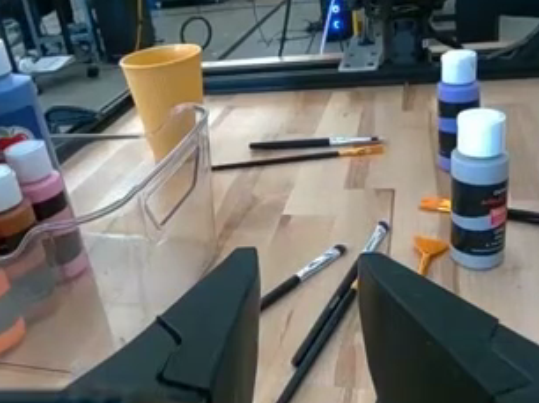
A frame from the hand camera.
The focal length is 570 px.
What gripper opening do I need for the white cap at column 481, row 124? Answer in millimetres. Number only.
26
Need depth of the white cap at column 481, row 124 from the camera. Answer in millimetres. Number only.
328
